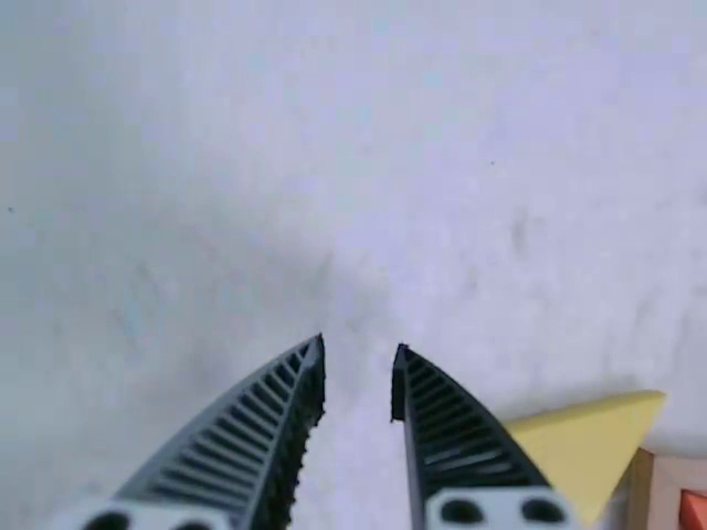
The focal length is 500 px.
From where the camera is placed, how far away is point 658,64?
0.504ft

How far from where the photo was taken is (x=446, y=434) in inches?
3.80

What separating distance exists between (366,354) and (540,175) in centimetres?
7.5

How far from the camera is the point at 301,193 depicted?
0.14 m

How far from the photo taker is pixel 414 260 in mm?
148

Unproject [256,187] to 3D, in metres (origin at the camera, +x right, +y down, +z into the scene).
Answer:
(-0.024, -0.021, 0.144)

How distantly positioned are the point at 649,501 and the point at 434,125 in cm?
12.4

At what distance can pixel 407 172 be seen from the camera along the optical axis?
148 mm

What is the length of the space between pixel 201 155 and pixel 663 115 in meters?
0.14

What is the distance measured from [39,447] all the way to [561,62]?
0.19m

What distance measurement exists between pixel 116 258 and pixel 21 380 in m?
0.04

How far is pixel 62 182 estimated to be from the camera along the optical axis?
0.461ft

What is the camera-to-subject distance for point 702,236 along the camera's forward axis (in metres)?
0.15

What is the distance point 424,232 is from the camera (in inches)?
5.83

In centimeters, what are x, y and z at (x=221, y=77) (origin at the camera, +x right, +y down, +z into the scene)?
(-3.4, -5.1, 14.4)

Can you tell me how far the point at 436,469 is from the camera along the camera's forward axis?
0.09 m

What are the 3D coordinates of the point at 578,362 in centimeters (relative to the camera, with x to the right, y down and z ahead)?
(7.1, 3.1, 15.1)

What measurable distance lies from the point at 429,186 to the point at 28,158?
0.11 meters
